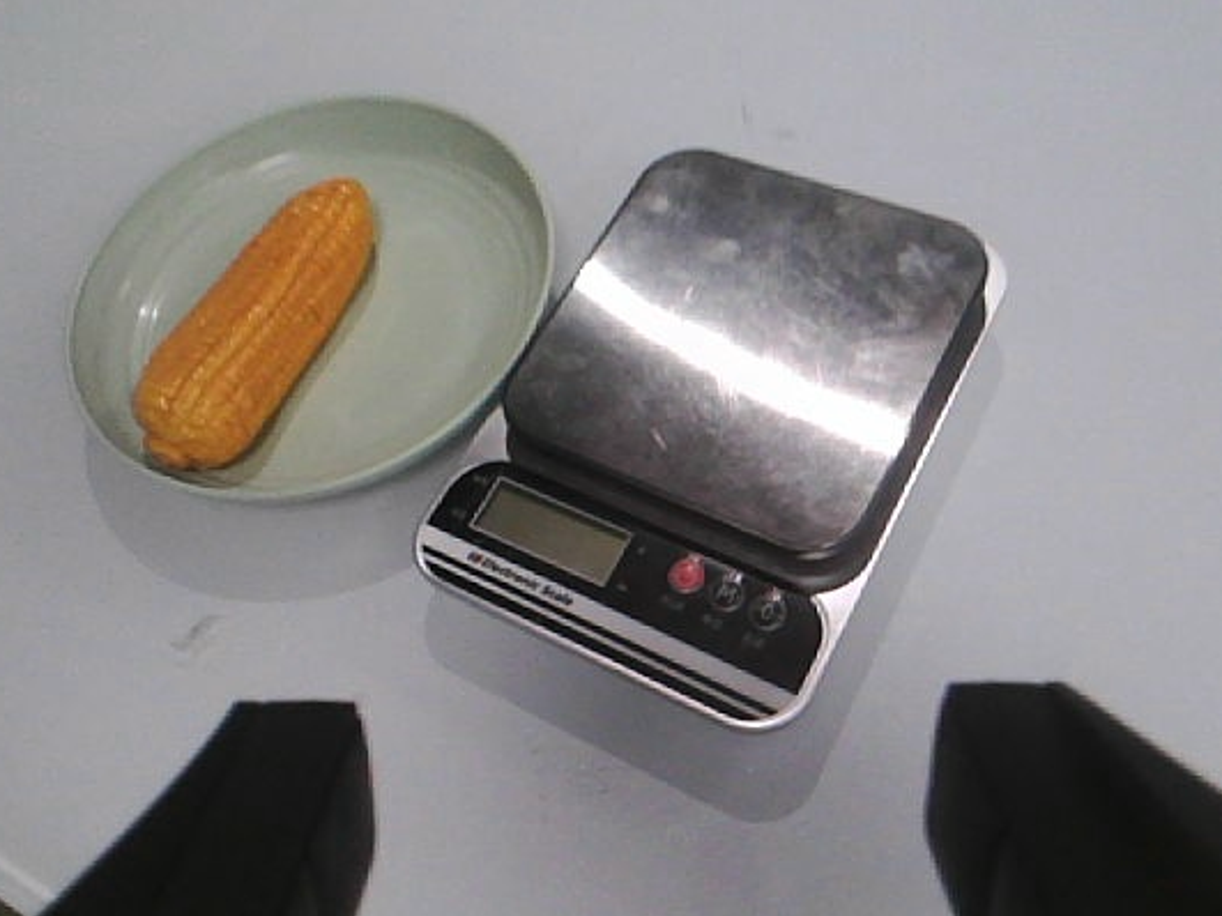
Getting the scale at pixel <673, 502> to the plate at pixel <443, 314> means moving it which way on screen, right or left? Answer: left
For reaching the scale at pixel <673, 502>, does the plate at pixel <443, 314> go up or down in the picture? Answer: down
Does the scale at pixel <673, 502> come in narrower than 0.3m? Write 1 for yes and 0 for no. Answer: 1
